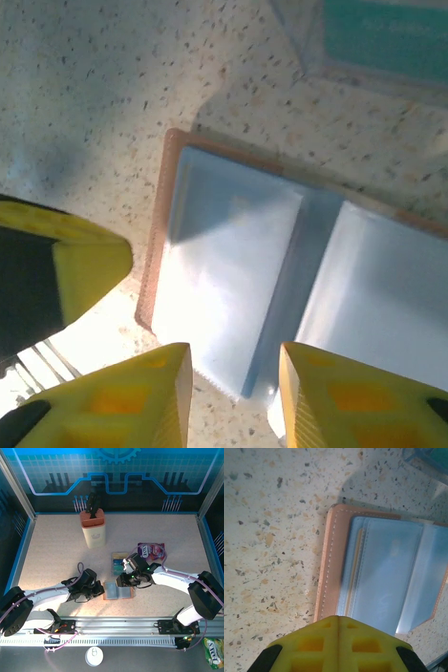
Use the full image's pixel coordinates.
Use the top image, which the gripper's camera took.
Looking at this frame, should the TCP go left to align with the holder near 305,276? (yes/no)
No.
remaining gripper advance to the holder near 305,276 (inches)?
Roughly 1.6 in.
